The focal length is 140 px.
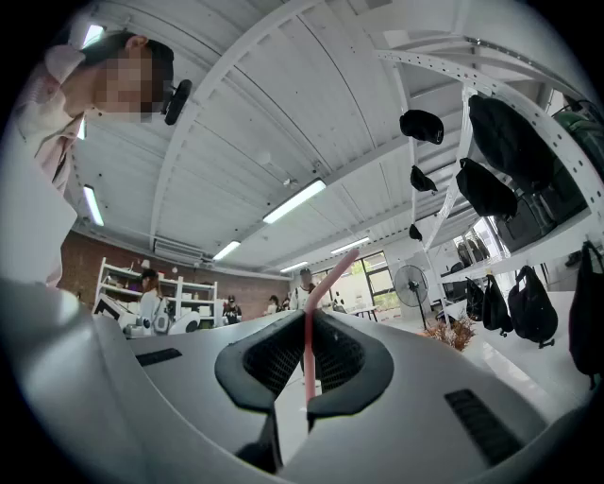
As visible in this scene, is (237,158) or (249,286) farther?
(249,286)

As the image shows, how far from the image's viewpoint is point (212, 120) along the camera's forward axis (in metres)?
1.120

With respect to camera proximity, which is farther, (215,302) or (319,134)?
(215,302)

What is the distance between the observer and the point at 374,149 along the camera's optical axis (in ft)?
5.781

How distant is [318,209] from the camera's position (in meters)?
2.947

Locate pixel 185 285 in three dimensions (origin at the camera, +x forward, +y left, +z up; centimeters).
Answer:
(314.3, 338.0, -125.1)

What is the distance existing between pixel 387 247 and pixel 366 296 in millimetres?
1988

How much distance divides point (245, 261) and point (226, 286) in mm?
1120

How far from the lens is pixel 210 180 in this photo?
1.827 m

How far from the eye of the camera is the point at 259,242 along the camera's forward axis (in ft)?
12.451

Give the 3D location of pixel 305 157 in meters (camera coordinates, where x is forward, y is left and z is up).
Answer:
(1.819, 0.028, 1.162)

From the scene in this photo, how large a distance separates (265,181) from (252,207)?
69.8 cm

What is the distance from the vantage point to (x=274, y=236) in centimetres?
368.0

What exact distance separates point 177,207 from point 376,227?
4962 millimetres

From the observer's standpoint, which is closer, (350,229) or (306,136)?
(306,136)

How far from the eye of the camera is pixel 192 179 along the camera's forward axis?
5.638ft

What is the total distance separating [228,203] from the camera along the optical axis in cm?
235.0
